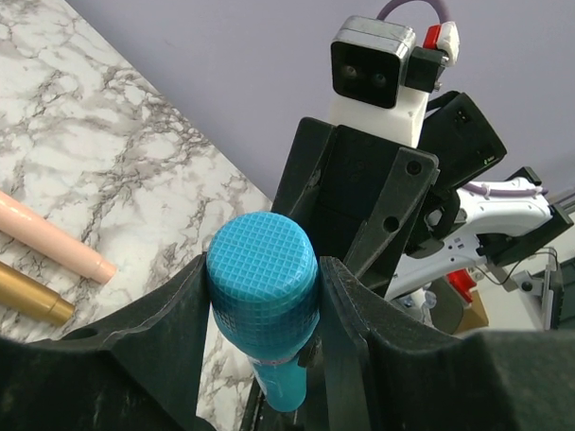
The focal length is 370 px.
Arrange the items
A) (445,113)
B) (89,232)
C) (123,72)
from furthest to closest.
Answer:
(123,72)
(89,232)
(445,113)

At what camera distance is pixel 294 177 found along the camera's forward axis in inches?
8.38

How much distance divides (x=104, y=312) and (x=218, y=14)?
1.866 ft

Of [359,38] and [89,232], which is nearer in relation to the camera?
[359,38]

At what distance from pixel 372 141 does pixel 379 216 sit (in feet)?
0.16

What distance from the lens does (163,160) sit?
0.65m

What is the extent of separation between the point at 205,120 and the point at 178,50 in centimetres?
14.7

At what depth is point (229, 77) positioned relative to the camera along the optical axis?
75.6cm

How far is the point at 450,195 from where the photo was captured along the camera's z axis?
0.31 metres

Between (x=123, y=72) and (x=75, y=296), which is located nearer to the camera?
(x=75, y=296)

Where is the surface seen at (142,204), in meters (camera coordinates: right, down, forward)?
(-0.222, -0.017, 0.564)

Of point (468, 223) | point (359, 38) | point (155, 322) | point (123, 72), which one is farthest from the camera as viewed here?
point (123, 72)

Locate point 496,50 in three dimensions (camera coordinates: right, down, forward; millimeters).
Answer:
(365, -289, 646)

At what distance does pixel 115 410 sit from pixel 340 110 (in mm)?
207

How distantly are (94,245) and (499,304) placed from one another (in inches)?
111.55

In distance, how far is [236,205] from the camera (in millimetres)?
748

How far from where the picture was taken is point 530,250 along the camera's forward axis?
19.09 inches

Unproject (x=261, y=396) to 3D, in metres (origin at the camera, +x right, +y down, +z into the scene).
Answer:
(-0.037, 0.260, 0.526)

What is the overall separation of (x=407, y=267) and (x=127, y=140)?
49.5 centimetres

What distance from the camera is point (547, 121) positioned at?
0.70m

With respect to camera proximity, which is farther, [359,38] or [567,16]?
[567,16]

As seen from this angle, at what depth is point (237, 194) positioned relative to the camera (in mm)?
769

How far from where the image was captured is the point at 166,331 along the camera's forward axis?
0.278 ft
